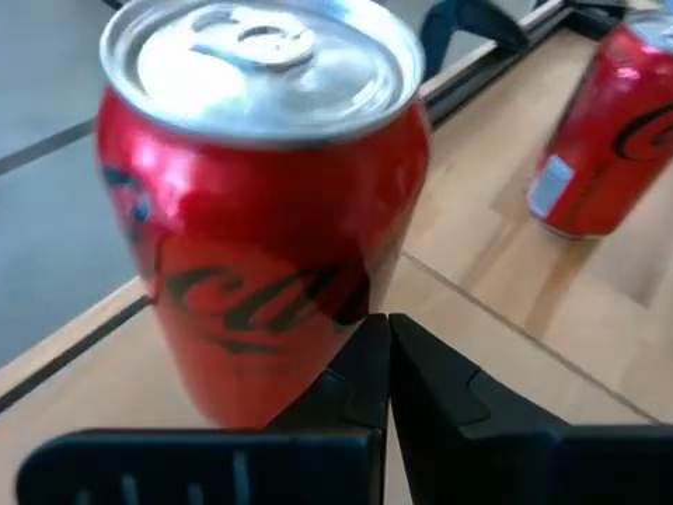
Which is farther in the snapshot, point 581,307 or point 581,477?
point 581,307

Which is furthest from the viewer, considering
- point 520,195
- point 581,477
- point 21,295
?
point 21,295

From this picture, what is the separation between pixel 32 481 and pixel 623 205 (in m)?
0.303

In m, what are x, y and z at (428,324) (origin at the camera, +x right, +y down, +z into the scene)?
(0.039, 0.030, 0.190)

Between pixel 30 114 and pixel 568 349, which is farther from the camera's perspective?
pixel 30 114

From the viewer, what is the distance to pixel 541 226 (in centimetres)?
30.0

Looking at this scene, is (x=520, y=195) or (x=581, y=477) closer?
(x=581, y=477)

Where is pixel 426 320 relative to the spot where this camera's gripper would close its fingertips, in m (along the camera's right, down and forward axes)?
(0.025, 0.009, 0.082)

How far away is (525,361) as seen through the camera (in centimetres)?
18.4

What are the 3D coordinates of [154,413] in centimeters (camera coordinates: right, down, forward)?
(-6.3, 5.5, 15.7)

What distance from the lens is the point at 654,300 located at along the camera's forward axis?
270 millimetres

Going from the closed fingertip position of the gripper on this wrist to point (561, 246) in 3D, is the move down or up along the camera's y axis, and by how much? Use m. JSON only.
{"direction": "up", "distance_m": 0.024}

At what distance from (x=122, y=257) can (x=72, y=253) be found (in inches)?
5.43

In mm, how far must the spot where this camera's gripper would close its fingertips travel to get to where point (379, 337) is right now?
20

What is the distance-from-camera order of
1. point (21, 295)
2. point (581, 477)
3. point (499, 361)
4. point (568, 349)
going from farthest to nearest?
point (21, 295) > point (568, 349) > point (499, 361) > point (581, 477)

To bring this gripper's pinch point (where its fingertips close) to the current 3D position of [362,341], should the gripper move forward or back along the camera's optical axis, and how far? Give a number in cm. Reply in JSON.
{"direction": "back", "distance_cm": 2.1}

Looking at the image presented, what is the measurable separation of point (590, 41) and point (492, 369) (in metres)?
0.467

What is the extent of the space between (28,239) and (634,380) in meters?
1.474

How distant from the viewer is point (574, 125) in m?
0.250

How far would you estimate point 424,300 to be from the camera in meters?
0.197

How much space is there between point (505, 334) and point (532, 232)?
0.130m

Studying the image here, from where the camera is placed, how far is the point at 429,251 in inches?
10.86

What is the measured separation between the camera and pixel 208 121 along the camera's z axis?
0.078 meters

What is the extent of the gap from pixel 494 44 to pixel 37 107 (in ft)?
5.835

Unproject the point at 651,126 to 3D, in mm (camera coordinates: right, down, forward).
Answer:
(158, -63, 222)

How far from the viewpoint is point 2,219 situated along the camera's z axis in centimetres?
132.3

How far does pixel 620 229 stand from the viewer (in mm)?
306
